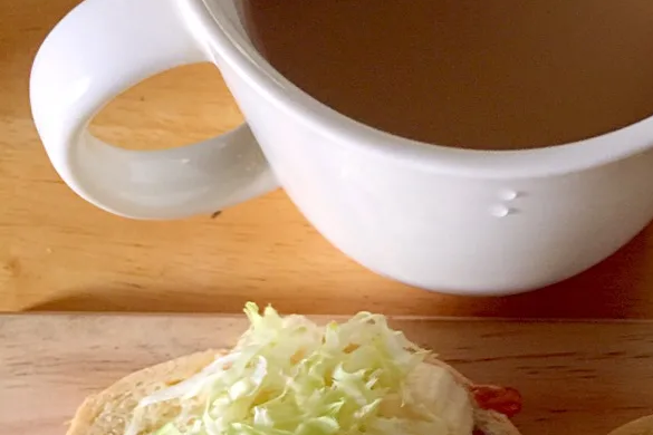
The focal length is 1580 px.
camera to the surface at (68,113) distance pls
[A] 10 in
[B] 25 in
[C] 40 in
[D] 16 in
A
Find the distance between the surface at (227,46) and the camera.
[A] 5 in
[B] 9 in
B
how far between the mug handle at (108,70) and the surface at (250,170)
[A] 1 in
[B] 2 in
B
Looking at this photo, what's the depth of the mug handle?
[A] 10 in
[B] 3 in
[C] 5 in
A
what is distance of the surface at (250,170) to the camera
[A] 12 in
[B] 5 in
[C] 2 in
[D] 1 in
A
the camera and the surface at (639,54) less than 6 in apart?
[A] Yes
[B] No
B
